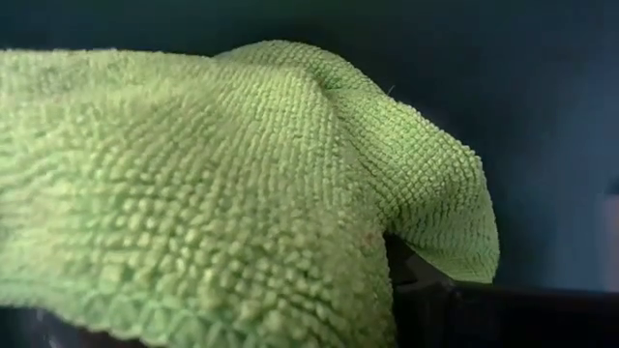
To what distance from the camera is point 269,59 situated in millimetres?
99

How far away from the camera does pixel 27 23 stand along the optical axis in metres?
0.10

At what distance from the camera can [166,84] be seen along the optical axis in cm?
7.2

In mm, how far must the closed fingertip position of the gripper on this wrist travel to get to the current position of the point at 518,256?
105

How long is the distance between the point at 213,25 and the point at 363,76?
57 millimetres

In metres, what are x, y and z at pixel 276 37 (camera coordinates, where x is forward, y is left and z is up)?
(0.116, 0.013, 0.052)

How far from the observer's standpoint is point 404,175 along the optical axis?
82 mm

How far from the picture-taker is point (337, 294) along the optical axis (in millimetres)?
48

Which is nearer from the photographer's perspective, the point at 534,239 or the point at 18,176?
the point at 18,176

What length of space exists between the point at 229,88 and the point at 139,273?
0.163ft

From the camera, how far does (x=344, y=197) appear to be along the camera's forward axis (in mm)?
64

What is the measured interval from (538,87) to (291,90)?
10.8 centimetres

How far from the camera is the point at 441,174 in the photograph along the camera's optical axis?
0.08 meters

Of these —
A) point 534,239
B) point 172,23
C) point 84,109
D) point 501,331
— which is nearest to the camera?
point 501,331

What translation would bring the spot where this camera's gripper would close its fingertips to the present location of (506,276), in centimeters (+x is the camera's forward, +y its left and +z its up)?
(4.9, -8.9, -3.2)

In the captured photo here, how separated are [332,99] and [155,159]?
5.3cm

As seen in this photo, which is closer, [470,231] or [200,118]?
[200,118]

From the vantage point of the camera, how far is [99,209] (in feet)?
0.15

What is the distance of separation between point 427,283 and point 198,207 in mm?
45

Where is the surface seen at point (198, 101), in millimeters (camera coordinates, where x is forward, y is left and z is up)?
(69, 25, 17)

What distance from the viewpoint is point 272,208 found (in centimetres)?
5.6

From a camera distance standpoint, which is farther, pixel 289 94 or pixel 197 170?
pixel 289 94

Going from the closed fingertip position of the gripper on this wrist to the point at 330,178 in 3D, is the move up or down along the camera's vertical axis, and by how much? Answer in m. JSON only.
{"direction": "up", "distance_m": 0.019}

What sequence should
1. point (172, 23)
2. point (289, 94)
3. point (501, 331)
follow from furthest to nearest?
1. point (172, 23)
2. point (289, 94)
3. point (501, 331)

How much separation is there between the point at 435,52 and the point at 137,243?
0.13 meters

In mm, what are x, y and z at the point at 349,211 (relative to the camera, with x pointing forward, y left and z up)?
(62, -8, -7)

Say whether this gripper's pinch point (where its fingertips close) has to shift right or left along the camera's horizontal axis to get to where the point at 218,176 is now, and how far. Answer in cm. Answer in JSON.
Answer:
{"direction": "left", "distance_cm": 2.7}
